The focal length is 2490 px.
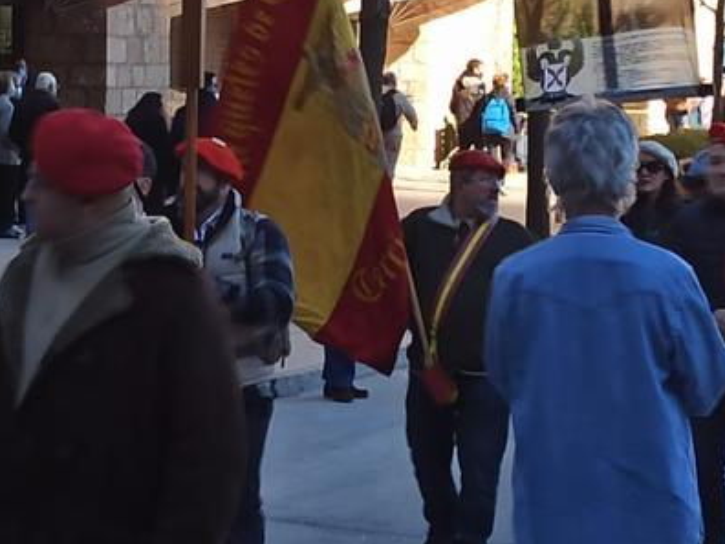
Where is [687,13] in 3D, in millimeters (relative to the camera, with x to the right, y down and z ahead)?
(1558, -1238, 11985)

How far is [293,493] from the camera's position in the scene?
36.9 ft

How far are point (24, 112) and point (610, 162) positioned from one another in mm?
18429

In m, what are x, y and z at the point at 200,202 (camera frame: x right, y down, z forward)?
(-0.51, -0.22, 7.86)

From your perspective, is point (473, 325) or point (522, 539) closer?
point (522, 539)

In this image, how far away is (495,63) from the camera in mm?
39717

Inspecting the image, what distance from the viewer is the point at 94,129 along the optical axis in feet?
15.4

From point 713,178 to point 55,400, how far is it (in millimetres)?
5128

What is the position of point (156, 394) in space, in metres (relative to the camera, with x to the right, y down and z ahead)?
(-0.38, 0.23, 4.59)

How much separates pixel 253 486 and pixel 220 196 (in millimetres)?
922

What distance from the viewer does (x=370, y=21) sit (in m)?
16.3

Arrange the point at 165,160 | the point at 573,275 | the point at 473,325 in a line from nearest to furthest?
the point at 573,275, the point at 473,325, the point at 165,160

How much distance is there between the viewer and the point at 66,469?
15.0 feet

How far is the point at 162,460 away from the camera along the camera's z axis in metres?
4.59

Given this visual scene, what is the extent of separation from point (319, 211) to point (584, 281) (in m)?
3.52

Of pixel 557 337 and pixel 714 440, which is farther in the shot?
pixel 714 440

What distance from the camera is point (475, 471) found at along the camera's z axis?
9.10 meters

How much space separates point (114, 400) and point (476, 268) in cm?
450

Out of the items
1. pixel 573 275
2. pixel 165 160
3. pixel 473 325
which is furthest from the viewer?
pixel 165 160

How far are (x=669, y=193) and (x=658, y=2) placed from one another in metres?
1.66

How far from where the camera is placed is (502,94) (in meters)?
36.7

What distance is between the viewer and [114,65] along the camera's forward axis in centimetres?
2802

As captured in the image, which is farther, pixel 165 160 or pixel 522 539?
pixel 165 160
